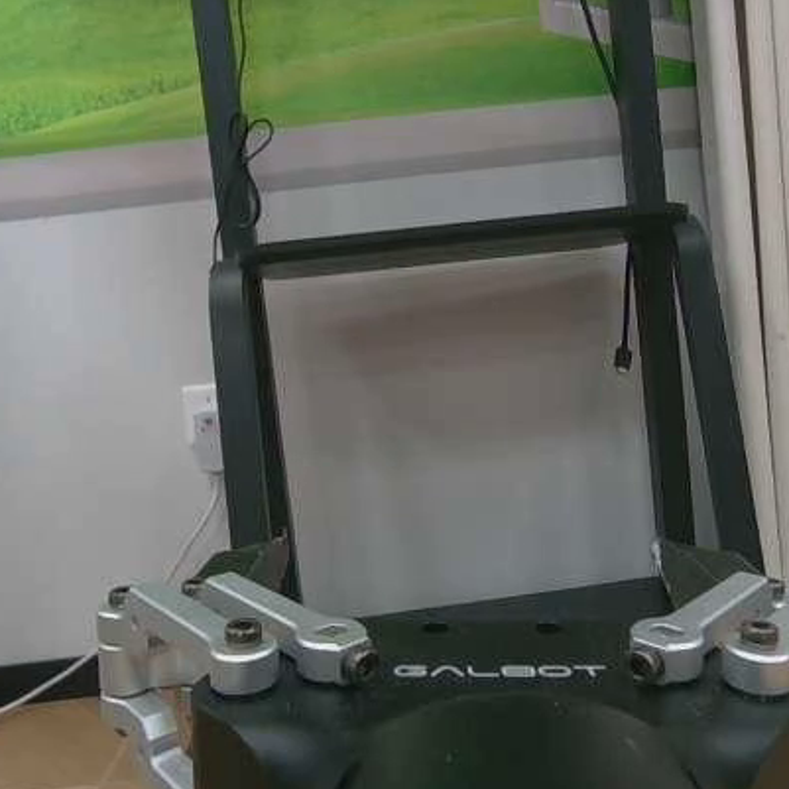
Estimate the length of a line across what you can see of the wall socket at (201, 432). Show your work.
Physical size ≈ 12.0 cm
Edge pixels: (198, 384), (205, 470)
Size in the image = √((205 − 198)² + (470 − 384)²) = 86 px
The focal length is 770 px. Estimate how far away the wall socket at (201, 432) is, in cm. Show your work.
Depth = focal length × physical size ÷ size in the image = 770 × 12.0 ÷ 86 = 107.4 cm
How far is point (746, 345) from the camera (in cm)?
96.4
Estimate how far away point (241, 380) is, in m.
0.809
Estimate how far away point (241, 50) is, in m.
1.038
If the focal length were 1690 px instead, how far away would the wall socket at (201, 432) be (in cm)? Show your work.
Depth = focal length × physical size ÷ size in the image = 1690 × 12.0 ÷ 86 = 235.8 cm
